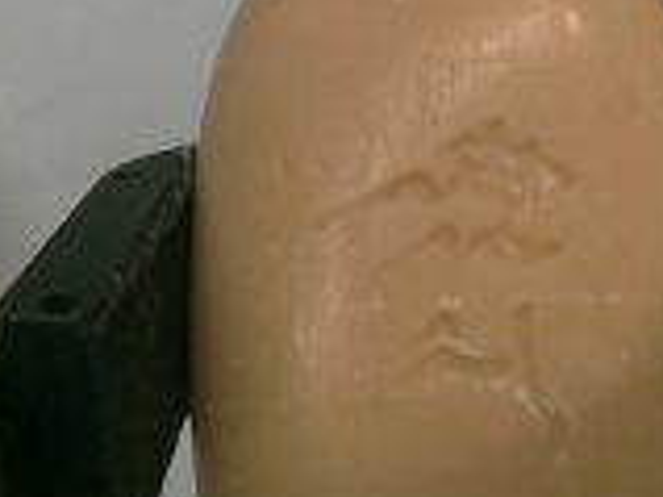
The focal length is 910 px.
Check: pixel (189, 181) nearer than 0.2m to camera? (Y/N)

Y

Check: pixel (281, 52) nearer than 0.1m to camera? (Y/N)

Y

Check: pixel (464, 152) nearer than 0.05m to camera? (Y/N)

N

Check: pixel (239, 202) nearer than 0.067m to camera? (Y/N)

N

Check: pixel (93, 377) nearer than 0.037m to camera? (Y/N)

N

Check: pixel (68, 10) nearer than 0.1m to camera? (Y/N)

N

